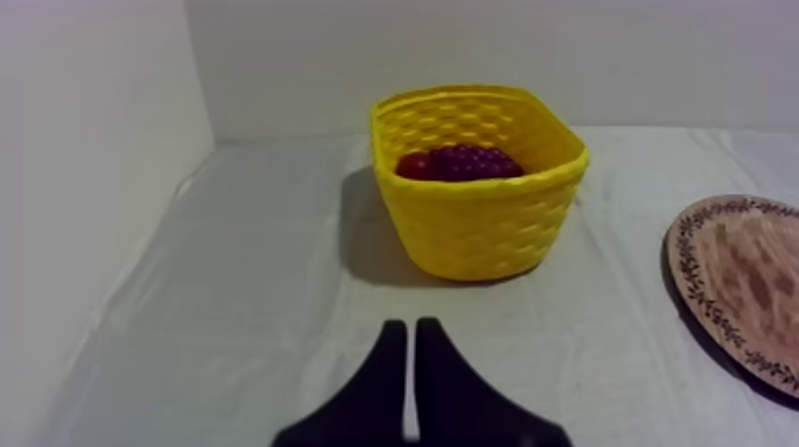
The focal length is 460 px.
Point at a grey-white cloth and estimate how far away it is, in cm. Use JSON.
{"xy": [238, 297], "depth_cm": 43.9}
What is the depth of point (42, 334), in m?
0.33
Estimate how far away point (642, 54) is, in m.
0.62
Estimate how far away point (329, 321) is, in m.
0.40
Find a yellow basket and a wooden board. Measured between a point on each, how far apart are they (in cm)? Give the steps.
Yellow basket: at (482, 226), depth ~ 37.6 cm
Wooden board: at (743, 279), depth ~ 36.9 cm
Gap in the image plane ~ 28.8 cm
Depth gap = 37.6 - 36.9 = 0.7 cm
Distance = sqrt(gap in the image plane**2 + depth gap**2) = sqrt(28.8**2 + 0.7**2) = 28.8 cm
